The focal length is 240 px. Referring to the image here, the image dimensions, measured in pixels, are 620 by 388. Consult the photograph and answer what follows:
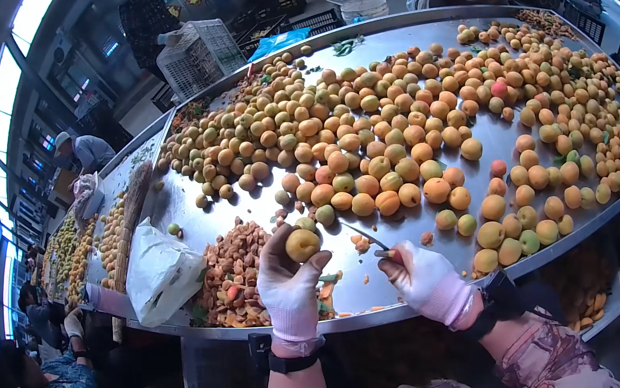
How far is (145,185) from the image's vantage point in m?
0.785

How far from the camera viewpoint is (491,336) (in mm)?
200

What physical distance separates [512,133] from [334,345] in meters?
0.702

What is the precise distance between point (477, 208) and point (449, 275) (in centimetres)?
24.7

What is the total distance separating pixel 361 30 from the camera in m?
0.900

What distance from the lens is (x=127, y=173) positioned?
1.176 meters

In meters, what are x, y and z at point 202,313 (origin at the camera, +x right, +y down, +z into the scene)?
(-0.264, 0.281, 0.491)

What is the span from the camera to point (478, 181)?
43.8cm

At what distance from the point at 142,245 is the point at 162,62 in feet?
3.789

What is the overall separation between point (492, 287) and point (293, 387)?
283 millimetres

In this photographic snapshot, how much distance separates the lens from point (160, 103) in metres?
2.381

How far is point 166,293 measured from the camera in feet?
1.592

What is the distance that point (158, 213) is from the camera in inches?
31.45

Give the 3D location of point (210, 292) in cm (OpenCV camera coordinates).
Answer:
(-23.4, 22.3, 49.1)

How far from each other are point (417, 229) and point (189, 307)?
1.980 ft

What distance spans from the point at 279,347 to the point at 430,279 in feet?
0.690

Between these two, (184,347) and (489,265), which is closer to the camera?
(489,265)

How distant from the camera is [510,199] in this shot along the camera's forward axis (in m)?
0.383

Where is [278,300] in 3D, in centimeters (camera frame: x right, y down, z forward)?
(-4.1, 13.0, 27.7)
